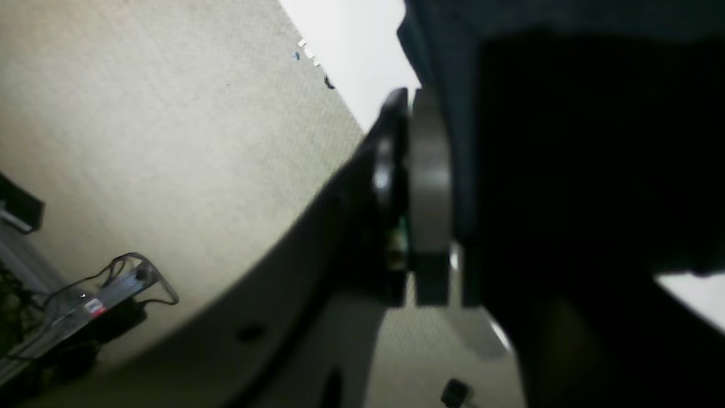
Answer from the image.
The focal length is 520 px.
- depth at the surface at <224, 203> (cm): 135.9
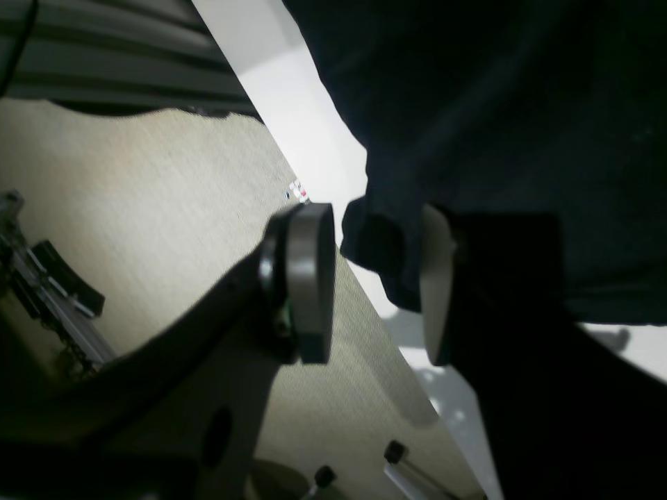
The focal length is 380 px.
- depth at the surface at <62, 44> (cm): 20.4
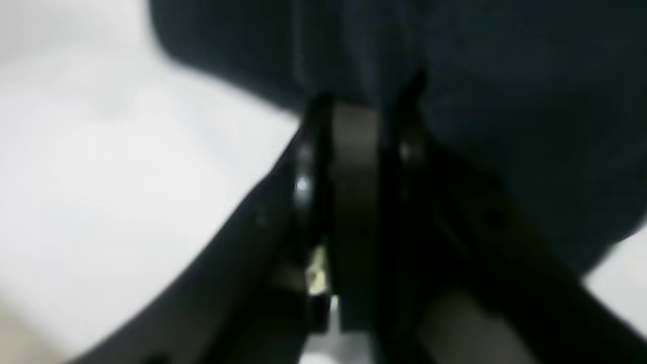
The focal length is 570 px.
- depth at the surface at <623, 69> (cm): 20.8
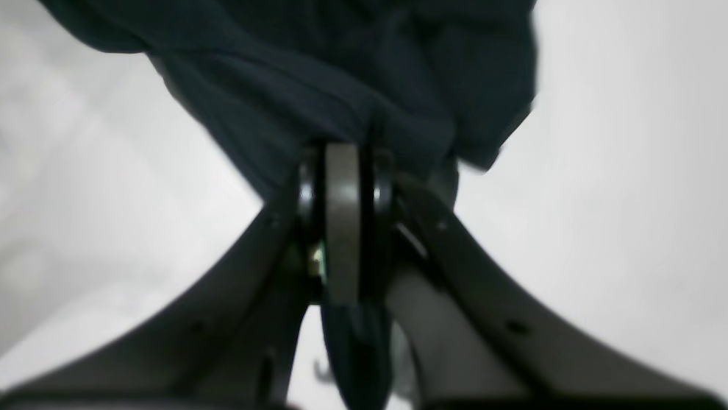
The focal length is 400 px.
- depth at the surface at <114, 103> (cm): 32.5
